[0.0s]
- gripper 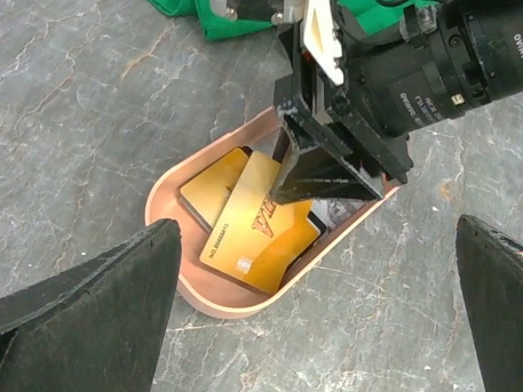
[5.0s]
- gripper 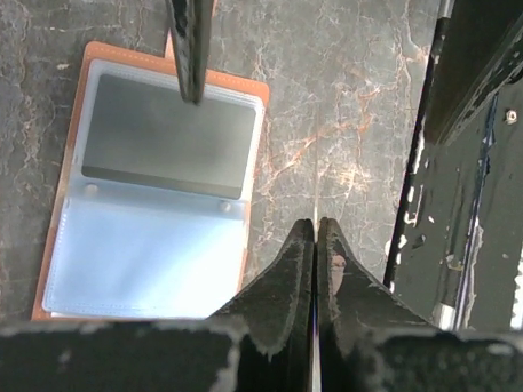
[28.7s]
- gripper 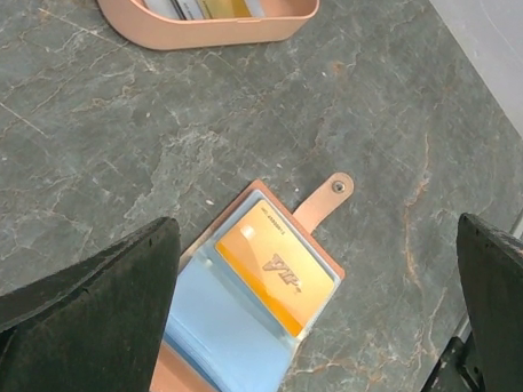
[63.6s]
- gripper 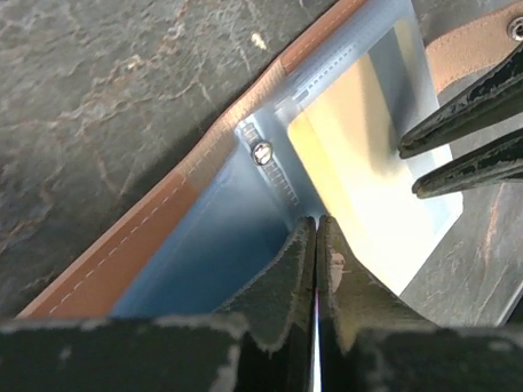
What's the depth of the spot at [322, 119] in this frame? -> 136 millimeters
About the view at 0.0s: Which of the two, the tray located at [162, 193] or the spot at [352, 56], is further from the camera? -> the tray located at [162, 193]
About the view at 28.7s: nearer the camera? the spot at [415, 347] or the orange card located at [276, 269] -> the orange card located at [276, 269]
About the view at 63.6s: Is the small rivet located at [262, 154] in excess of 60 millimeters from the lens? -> yes
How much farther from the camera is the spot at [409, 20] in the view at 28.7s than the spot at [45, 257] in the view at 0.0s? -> 273 millimeters
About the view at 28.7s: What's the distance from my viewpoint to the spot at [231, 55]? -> 414 millimeters
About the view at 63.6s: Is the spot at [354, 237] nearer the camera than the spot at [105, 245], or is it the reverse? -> the spot at [105, 245]
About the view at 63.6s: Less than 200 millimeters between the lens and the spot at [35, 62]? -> yes
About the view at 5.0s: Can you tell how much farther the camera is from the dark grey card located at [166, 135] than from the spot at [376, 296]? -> 188 millimeters
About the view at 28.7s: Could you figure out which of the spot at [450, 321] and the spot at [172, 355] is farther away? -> the spot at [450, 321]
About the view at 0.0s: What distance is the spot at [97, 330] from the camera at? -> 99 millimeters
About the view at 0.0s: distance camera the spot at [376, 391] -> 328 millimeters
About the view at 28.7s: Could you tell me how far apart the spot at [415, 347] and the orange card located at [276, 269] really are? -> 156 millimeters
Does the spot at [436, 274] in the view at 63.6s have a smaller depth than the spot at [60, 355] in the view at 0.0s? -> no
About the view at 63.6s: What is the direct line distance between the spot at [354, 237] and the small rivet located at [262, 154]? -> 45 millimeters
